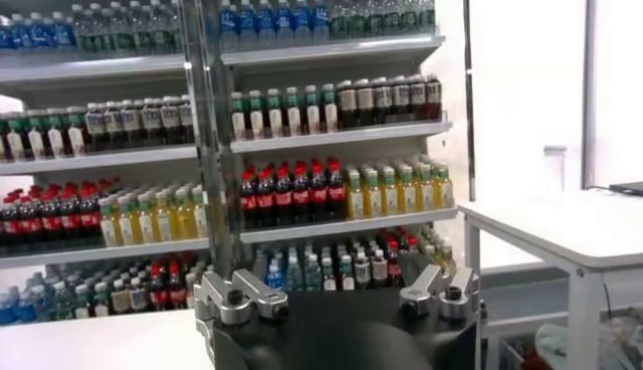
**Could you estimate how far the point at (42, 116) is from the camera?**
125 centimetres

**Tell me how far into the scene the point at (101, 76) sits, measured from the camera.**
129 centimetres

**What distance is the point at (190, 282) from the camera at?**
131 centimetres

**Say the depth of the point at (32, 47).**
124 centimetres

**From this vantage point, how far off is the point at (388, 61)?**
152 centimetres

